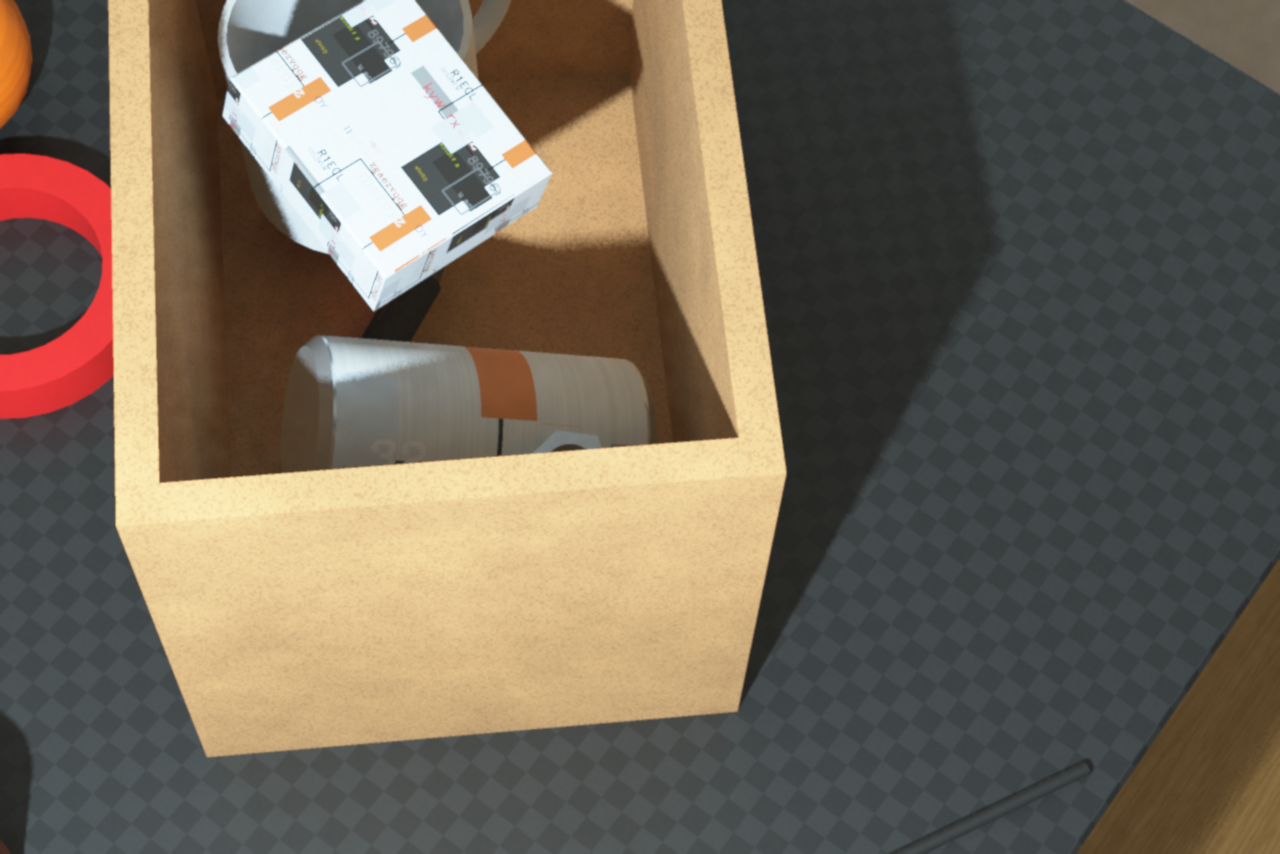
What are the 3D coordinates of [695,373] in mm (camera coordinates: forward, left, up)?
(890, -19, 19)

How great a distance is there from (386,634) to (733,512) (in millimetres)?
138

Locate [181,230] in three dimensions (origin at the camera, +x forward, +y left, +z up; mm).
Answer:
(879, 159, 68)

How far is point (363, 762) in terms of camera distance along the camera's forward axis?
0.95 meters

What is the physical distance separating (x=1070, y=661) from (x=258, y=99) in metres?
0.38

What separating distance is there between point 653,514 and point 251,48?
27.9cm

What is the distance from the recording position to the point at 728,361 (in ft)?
2.56

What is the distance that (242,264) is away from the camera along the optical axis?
1.03 m

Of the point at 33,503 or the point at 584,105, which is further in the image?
the point at 584,105

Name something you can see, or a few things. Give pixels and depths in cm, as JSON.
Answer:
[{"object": "box", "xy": [385, 145], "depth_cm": 85.2}]

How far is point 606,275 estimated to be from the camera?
40.87 inches

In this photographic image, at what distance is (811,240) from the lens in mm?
1052

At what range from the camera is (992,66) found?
42.97 inches

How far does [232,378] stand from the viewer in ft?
3.32

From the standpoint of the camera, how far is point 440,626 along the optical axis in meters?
0.85

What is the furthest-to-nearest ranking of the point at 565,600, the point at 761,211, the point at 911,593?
the point at 761,211 → the point at 911,593 → the point at 565,600

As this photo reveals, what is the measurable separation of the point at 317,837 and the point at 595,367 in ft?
0.67

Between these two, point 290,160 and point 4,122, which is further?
point 4,122
